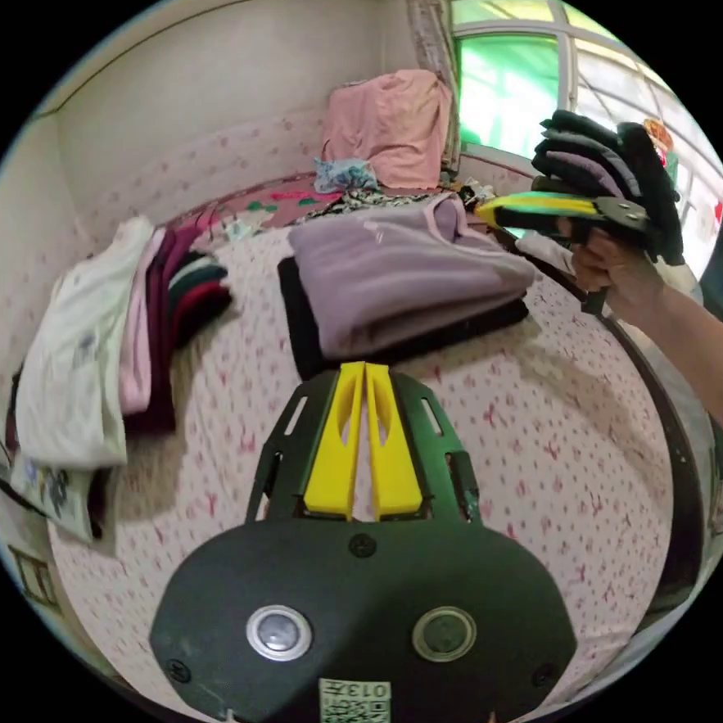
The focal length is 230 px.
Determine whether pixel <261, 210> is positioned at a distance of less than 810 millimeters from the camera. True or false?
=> False
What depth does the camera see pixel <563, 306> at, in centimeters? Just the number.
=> 34.6
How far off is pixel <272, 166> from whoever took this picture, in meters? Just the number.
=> 1.491
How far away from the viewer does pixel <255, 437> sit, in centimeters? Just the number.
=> 23.3
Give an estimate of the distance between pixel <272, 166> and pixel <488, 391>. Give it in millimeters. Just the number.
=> 2330
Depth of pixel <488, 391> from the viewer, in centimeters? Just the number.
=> 25.4
